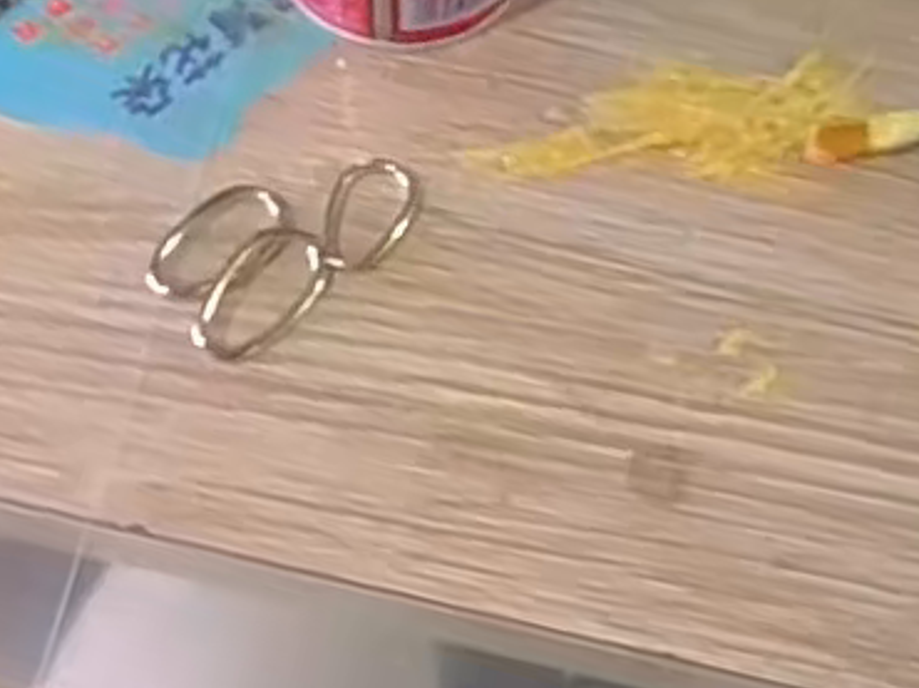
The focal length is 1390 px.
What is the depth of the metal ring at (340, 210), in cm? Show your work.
Edges: (371, 159), (371, 270)
Actual span ≈ 2.5 cm
Span in pixels = 270 - 159 = 111 px
Distance from the camera = focal length × actual span / span in pixels = 1390 × 2.5 / 111 = 31.3 cm
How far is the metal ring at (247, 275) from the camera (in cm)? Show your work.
Edges: (313, 233), (212, 357)
Actual span ≈ 3.4 cm
Span in pixels = √((313 - 212)² + (357 - 233)²) = 160 px
Distance from the camera = focal length × actual span / span in pixels = 1390 × 3.4 / 160 = 29.5 cm
